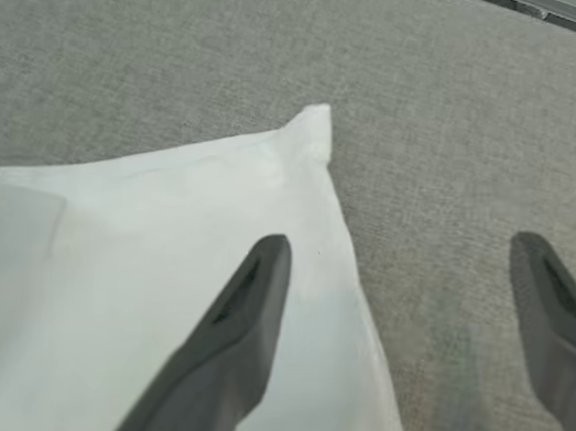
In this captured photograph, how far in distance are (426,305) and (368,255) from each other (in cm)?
2.1

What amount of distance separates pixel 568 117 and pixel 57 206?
15.1 centimetres

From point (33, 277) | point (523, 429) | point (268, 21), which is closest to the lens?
point (523, 429)

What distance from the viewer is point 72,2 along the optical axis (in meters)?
0.192

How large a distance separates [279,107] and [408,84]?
0.136ft

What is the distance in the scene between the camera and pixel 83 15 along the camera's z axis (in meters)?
0.189

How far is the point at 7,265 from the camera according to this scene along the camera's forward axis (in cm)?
15.1

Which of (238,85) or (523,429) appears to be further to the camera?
(238,85)

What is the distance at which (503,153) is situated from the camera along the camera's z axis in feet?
0.507

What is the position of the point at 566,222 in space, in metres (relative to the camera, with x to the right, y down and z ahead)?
(0.079, 0.002, 0.144)

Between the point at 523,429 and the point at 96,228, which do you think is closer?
the point at 523,429

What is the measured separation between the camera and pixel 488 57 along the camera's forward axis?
0.564ft

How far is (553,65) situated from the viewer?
0.169 metres

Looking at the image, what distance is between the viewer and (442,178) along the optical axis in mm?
153

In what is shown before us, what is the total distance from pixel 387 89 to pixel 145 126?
0.240 feet

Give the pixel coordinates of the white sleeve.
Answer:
[123, 257]

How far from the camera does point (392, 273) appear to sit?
14.3 cm

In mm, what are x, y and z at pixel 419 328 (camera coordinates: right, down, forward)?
(34, 29, 137)
